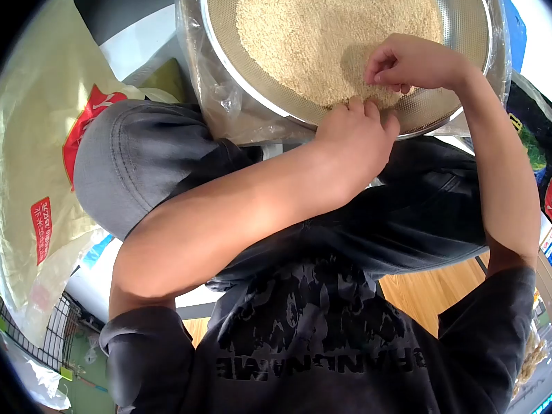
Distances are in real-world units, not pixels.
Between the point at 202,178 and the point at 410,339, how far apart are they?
0.869 ft

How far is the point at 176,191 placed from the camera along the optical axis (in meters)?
0.187

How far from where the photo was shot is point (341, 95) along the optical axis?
0.859ft

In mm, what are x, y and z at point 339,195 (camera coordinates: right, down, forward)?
(53, -10, 170)

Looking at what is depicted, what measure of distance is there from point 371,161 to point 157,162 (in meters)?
0.198

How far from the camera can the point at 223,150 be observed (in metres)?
0.227

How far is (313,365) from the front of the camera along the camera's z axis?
0.152 meters

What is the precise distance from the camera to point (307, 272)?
9.59 inches

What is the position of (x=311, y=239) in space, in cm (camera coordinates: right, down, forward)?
(5.9, 5.4, 34.4)

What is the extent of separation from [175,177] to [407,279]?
38.54 inches

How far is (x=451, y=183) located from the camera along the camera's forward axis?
0.697 feet

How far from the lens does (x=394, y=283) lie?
80.2 centimetres

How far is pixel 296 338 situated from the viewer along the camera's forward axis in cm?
19.1

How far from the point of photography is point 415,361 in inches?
4.63

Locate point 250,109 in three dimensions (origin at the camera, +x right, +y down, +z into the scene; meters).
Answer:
(-0.039, -0.140, 0.278)

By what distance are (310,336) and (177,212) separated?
0.587ft
